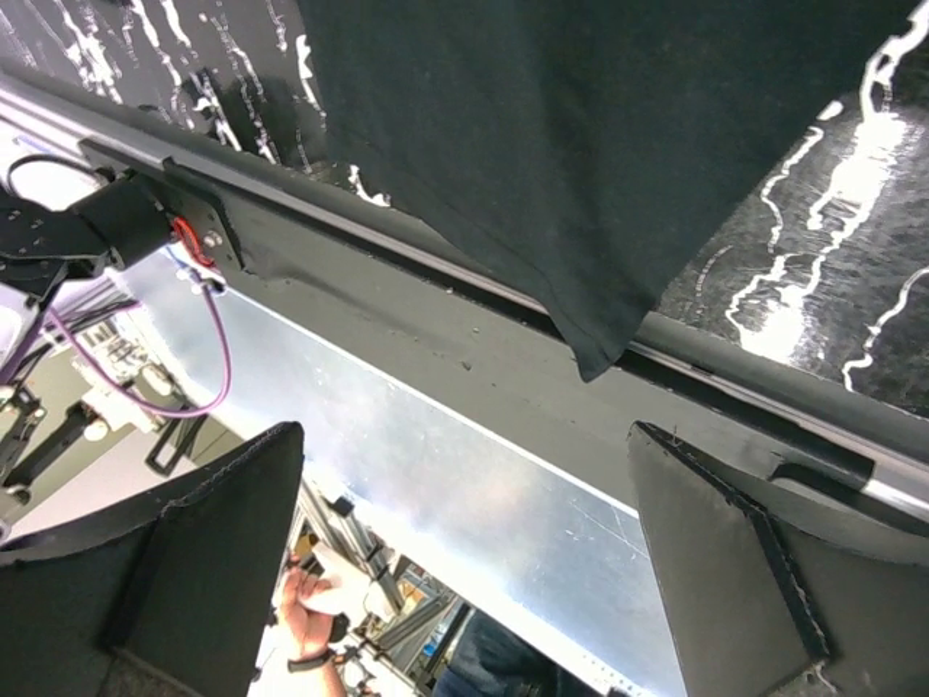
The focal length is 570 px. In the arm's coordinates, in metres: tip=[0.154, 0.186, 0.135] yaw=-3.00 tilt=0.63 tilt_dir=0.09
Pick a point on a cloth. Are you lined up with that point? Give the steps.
Cloth: pixel (575, 141)
Going straight down, the gripper lands at: (660, 205)
Gap right in the image ≈ -0.038 m
Gap up in the image ≈ 0.016 m
Image right, in the arm's axes = (cos(yaw), sin(yaw)) = (cos(-3.00), sin(-3.00)) = (-0.990, -0.141)
Image up, in the arm's axes = (-sin(yaw), cos(yaw)) = (0.141, -0.990)
Move = gap right × image right + gap up × image up = -0.038 × (-0.990, -0.141) + 0.016 × (0.141, -0.990) = (0.040, -0.010) m
New position = tip + move = (0.154, 0.186) + (0.040, -0.010) = (0.194, 0.176) m
Distance to move = √(0.040² + (-0.010)²) = 0.041 m
Lined up (within 0.02 m)? 0.041 ≥ 0.02, so no
